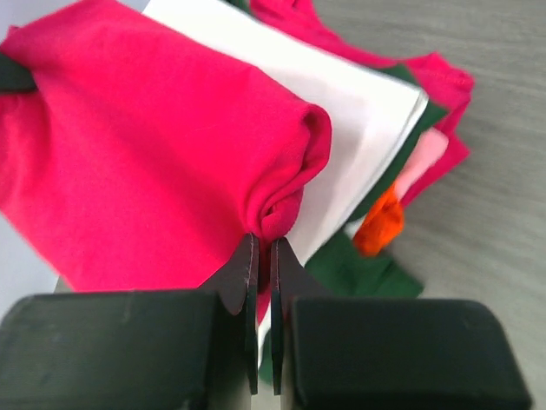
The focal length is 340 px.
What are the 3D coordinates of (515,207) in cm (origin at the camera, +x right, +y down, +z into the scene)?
(15.1, 0.1, 21.0)

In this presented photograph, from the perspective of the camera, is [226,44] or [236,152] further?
[226,44]

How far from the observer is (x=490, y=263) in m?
0.214

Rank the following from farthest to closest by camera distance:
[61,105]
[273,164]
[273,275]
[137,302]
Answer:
[61,105]
[273,164]
[273,275]
[137,302]

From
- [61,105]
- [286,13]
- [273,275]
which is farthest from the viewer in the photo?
[286,13]

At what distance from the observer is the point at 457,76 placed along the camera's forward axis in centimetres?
22.0

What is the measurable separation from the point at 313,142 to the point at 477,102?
15.5 centimetres

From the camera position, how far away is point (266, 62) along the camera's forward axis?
0.221 meters

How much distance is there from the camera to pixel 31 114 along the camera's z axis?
20.3 centimetres

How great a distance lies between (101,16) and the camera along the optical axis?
0.199 metres

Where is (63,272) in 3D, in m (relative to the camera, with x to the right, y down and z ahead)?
(-0.125, 0.040, 0.201)

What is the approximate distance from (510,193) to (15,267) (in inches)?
21.73

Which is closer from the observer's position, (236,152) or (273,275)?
(273,275)

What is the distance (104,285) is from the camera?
0.191 metres

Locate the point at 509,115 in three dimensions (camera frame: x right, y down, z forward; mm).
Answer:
(151, -58, 215)

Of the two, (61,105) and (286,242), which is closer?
(286,242)

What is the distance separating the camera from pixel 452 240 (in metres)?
0.226

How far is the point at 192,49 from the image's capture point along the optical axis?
17.0cm

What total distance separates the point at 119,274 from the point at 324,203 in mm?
117

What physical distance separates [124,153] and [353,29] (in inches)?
8.05

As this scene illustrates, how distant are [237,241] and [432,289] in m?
0.151

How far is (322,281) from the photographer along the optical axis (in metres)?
0.204

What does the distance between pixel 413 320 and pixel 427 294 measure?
0.223 metres
